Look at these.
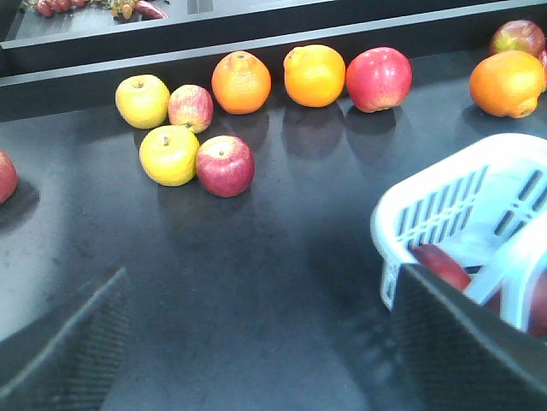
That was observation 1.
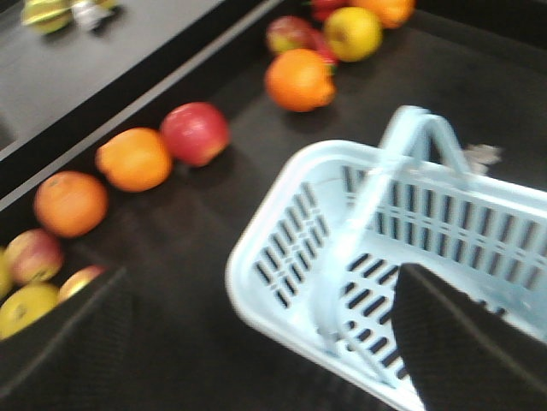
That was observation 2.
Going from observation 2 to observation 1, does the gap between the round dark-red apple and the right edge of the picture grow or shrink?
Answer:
Shrink
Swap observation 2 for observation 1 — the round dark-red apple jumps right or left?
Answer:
Right
